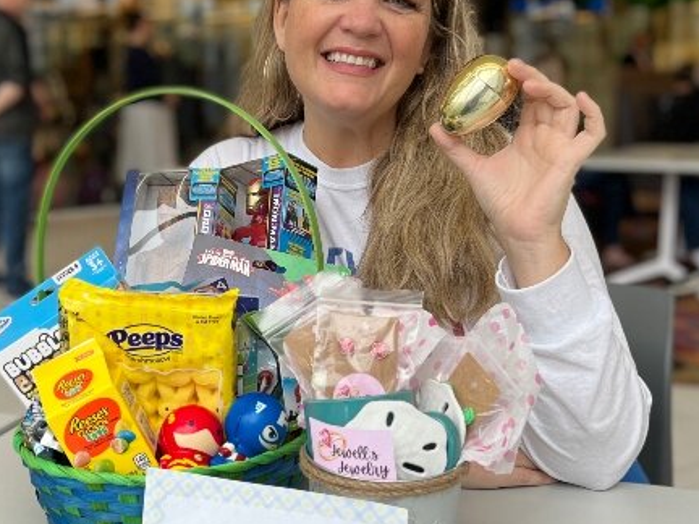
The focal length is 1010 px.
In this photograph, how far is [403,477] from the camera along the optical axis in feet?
2.63

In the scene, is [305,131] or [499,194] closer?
[499,194]

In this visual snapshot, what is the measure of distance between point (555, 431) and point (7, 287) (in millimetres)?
4558

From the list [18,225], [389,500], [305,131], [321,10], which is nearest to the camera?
[389,500]

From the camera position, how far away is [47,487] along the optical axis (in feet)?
2.99

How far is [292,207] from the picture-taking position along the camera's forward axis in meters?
1.07

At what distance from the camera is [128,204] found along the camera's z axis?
1.08 meters

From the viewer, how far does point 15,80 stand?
16.1ft

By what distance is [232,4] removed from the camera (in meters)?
9.36

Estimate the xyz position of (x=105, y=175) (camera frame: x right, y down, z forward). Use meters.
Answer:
(-2.14, -0.76, 8.79)

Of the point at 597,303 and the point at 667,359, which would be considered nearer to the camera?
the point at 597,303

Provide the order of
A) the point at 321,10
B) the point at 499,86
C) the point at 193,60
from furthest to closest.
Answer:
the point at 193,60, the point at 321,10, the point at 499,86

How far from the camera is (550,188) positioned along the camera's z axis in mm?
1034

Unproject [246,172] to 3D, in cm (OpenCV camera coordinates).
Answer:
(-11, -10, 108)

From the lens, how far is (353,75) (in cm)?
129

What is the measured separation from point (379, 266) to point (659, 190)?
7453 millimetres

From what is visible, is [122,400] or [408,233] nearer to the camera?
[122,400]

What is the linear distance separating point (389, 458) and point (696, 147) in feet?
21.9

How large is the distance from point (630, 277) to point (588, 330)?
16.5 ft

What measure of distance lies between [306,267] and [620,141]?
23.0ft

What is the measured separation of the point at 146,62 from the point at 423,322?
279 inches

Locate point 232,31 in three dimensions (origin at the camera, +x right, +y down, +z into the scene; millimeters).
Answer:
(-1101, -2162, 9433)

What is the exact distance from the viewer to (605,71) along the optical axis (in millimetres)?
9898
